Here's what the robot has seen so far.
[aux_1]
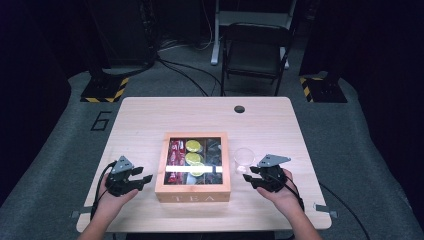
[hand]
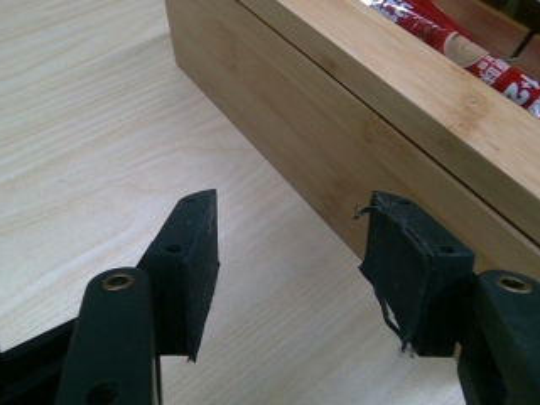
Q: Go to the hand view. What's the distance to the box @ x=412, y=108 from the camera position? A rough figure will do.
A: Maybe 102 mm.
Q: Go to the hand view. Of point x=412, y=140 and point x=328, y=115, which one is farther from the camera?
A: It would be point x=328, y=115.
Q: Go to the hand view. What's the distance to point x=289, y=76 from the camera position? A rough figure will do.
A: About 141 mm from the camera.
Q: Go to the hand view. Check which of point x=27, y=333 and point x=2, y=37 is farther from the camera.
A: Looks like point x=2, y=37.
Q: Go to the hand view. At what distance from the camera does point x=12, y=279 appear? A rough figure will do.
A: Approximately 157 mm.
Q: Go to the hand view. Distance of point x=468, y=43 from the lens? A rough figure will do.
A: 125 mm or so.
